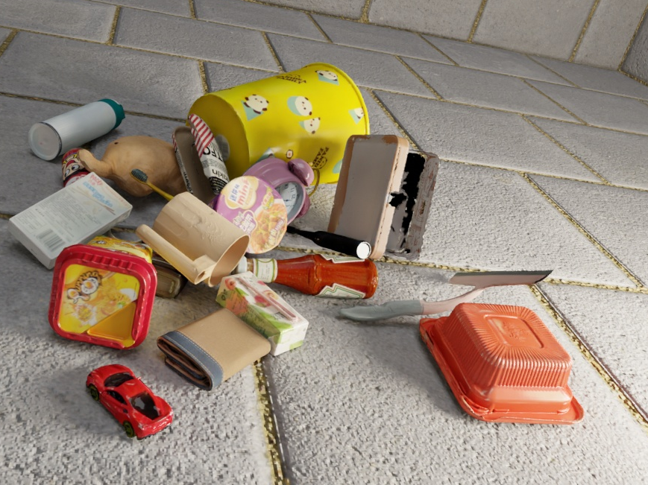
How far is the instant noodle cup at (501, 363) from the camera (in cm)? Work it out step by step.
Opposite edges: (420, 320), (582, 417)
Physical size across the view ≈ 24.0 cm
Size in the image = sqrt((582 - 420)^2 + (417 - 320)^2) = 189 px
Focal length ≈ 680 px
Distance = focal length * physical size / size in the image = 680 * 24.0 / 189 = 86.3 cm
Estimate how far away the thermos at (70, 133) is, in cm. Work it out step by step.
Opposite edges: (29, 148), (124, 111)
Physical size across the view ≈ 18.6 cm
Size in the image = sqrt((124 - 29)^2 + (148 - 111)^2) = 102 px
Distance = focal length * physical size / size in the image = 680 * 18.6 / 102 = 124.0 cm
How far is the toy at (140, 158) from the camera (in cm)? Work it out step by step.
Opposite edges: (82, 165), (177, 161)
Physical size across the view ≈ 15.4 cm
Size in the image = sqrt((177 - 82)^2 + (165 - 161)^2) = 95 px
Distance = focal length * physical size / size in the image = 680 * 15.4 / 95 = 110.2 cm
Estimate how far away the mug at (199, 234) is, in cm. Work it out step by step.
Opposite edges: (161, 209), (233, 270)
Physical size across the view ≈ 12.1 cm
Size in the image = sqrt((233 - 161)^2 + (270 - 209)^2) = 94 px
Distance = focal length * physical size / size in the image = 680 * 12.1 / 94 = 87.5 cm
